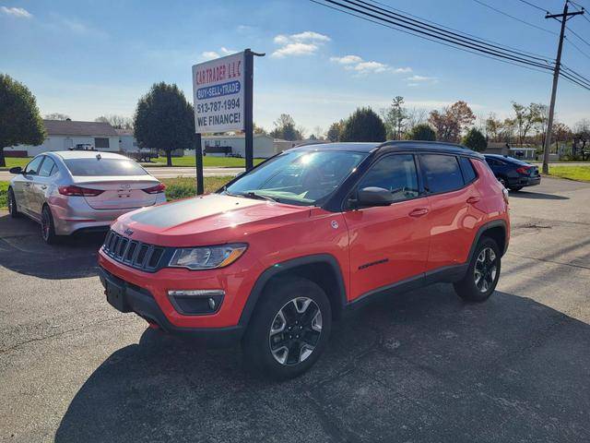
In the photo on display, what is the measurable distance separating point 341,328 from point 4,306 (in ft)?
11.4

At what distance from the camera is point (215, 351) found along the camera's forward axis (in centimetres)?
362

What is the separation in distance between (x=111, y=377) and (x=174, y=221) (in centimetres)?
124

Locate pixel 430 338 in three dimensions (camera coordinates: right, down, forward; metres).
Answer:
(1.23, 1.07, 3.97)

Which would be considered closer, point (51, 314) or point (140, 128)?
point (51, 314)

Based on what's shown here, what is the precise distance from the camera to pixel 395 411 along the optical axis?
111 inches

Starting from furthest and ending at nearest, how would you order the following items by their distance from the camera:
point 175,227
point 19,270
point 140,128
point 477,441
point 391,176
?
1. point 140,128
2. point 19,270
3. point 391,176
4. point 175,227
5. point 477,441

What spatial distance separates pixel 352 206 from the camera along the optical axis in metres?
3.42

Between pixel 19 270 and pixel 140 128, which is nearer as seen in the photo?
pixel 19 270

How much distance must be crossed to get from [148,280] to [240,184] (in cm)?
175

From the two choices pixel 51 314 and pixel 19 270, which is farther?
pixel 19 270

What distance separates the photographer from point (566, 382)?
3240 mm

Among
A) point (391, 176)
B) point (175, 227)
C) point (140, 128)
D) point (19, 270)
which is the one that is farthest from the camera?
point (140, 128)

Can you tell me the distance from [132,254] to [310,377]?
159cm

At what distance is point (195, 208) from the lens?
3.54m

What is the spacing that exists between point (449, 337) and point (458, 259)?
34.6 inches

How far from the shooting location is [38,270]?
18.9 feet

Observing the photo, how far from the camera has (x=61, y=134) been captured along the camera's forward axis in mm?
60250

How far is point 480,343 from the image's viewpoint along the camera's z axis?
3879 millimetres

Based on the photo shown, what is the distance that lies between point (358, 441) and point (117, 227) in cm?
239

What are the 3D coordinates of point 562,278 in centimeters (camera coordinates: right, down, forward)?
(373, 79, 604)

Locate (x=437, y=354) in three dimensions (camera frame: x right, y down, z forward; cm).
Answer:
(120, 112, 364)

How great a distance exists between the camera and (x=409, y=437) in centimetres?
257
